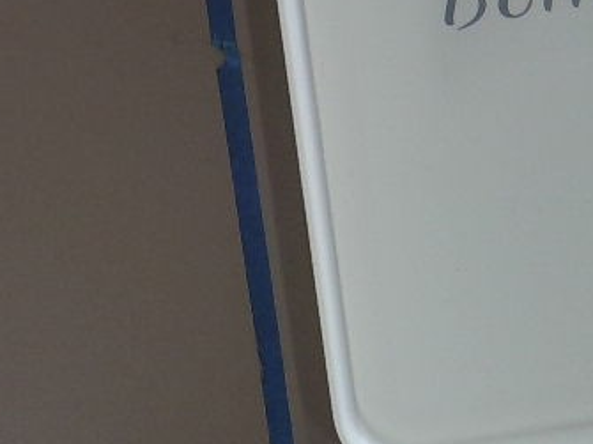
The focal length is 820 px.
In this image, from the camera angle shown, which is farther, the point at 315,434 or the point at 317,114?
the point at 315,434

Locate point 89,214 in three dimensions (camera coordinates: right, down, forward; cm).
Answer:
(-8.3, -0.3, 32.6)

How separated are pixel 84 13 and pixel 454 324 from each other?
7.64 inches

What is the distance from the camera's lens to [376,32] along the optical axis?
1.064 feet

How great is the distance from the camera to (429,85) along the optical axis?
1.081 feet

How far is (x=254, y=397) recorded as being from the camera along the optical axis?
1.125ft

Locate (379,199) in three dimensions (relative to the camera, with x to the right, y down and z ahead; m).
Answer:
(0.033, -0.009, 0.334)

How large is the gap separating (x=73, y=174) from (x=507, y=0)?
18.4 centimetres

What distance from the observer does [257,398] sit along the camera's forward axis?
1.125ft

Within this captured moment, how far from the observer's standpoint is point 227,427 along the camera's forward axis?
34.4 cm

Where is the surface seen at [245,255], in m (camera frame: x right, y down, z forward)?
(-0.021, 0.014, 0.334)

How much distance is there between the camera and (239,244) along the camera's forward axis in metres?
0.333

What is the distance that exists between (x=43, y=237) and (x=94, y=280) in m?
0.027

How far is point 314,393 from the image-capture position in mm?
345

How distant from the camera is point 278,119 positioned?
0.327 metres

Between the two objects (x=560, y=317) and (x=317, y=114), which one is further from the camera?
(x=560, y=317)

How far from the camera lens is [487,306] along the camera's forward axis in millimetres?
345

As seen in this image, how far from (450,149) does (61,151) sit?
0.155 metres

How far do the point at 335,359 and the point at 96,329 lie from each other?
3.85 inches

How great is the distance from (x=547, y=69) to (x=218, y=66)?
0.130 meters
